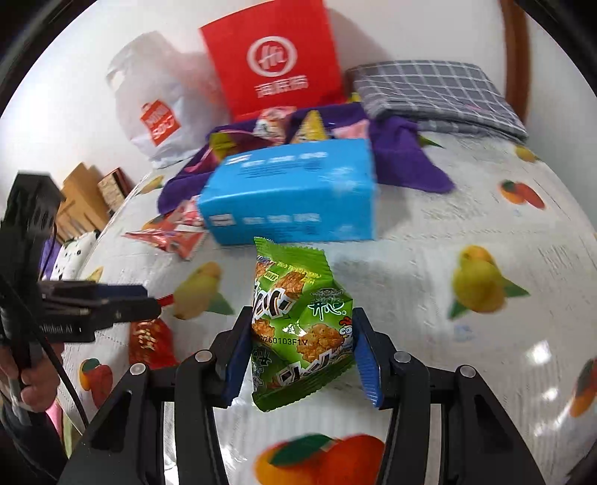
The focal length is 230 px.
how wide the green packet located at (301,324) is?
(A) 44 millimeters
(B) 91 millimeters
A
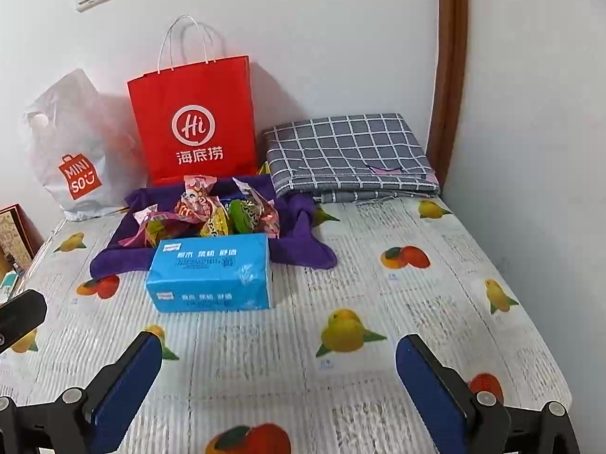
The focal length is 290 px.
how wide the blue box located at (193,274) is?
(A) 300 millimeters
(B) 171 millimeters
(C) 98 millimeters
C
